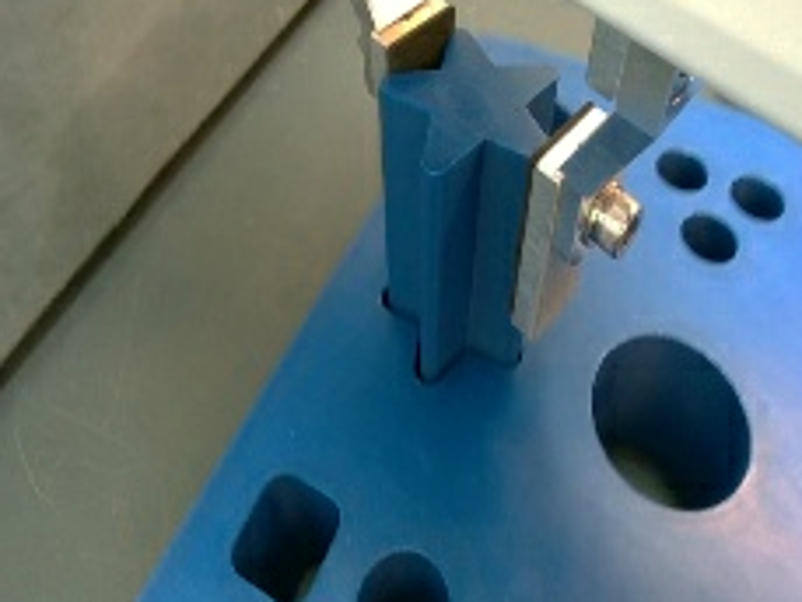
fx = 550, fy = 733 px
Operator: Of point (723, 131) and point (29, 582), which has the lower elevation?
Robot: Point (29, 582)
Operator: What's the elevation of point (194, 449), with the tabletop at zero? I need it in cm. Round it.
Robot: 0 cm
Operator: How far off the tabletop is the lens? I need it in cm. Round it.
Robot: 18 cm
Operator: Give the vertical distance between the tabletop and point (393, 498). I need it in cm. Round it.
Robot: 5 cm
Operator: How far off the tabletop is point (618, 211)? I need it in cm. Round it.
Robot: 11 cm
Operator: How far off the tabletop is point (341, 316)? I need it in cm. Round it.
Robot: 5 cm
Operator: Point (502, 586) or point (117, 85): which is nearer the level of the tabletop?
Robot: Point (117, 85)
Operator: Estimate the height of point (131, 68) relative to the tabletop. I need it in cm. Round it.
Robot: 3 cm
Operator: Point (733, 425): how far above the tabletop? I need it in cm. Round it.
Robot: 4 cm
